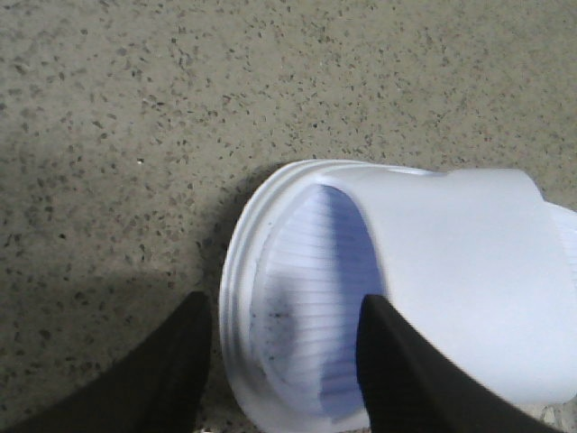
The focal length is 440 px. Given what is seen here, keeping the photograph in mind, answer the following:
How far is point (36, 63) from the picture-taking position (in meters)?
0.145

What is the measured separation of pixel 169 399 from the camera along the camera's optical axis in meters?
0.075

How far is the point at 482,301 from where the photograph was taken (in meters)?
0.153

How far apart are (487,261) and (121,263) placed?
0.125 meters

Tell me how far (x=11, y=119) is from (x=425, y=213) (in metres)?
0.138

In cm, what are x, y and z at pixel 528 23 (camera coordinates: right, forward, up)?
(17.5, 32.8, 12.9)

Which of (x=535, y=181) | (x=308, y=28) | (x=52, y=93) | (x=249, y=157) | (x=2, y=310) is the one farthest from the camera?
(x=535, y=181)

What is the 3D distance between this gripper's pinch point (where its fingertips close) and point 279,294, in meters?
0.026

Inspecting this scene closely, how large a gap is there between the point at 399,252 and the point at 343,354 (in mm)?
38

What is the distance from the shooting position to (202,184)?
164 millimetres

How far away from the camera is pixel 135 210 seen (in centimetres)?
14.9

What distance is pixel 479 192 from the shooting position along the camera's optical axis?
17.2cm

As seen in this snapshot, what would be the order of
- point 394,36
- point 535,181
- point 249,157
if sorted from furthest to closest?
point 535,181
point 394,36
point 249,157

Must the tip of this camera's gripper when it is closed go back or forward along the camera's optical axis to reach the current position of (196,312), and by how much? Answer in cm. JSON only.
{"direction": "back", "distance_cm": 1.9}

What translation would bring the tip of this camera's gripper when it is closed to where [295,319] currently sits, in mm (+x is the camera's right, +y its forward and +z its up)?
(2, 26, -6)

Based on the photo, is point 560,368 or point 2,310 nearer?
point 2,310

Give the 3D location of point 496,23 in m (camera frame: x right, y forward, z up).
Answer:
(0.141, 0.304, 0.119)

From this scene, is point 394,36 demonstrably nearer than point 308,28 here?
No

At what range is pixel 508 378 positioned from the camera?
0.491ft

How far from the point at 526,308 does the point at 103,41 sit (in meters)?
0.176

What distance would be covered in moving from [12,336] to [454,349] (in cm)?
13.2

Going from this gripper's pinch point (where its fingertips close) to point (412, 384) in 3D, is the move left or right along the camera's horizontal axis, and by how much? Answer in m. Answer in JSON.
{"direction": "right", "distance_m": 0.022}

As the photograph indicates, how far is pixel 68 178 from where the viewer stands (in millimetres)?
141

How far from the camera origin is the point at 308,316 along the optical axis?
0.477ft

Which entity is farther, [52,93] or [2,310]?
[52,93]

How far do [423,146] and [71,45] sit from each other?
0.547 feet

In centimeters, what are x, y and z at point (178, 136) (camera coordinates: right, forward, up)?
(-4.1, 16.4, 2.3)
